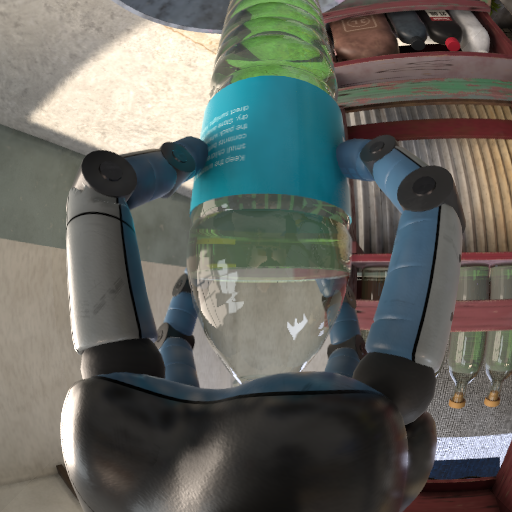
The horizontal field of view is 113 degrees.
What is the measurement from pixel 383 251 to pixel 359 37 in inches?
22.19

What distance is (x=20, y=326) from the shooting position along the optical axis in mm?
1186

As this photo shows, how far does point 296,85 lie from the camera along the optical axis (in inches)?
3.90

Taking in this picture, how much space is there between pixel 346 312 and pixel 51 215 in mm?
2003

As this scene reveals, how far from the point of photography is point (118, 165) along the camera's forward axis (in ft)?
0.208

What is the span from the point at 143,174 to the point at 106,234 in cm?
2.8

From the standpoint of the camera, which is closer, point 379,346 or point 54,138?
point 379,346

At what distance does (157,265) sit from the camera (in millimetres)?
2331

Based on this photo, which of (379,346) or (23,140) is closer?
(379,346)

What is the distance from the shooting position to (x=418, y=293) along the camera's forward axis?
4.6 centimetres

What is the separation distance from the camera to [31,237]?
129.5 centimetres

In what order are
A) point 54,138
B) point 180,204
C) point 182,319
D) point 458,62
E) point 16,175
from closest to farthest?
point 182,319 < point 458,62 < point 16,175 < point 54,138 < point 180,204

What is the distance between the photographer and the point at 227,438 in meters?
0.026

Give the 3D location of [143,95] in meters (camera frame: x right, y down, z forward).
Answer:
(-0.573, -0.817, 1.061)

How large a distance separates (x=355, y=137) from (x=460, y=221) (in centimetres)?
63.2

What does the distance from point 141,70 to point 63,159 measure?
3.590 feet

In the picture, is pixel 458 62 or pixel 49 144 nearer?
pixel 458 62

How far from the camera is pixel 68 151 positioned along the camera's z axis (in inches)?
58.82

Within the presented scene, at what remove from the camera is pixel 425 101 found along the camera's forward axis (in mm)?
488

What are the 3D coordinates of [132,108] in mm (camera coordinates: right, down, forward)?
(-680, -812, 1157)

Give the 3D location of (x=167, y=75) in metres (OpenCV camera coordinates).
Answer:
(-0.404, -0.823, 0.937)

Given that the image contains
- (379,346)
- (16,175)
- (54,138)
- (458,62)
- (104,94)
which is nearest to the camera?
(379,346)

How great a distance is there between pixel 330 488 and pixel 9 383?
2.122 meters
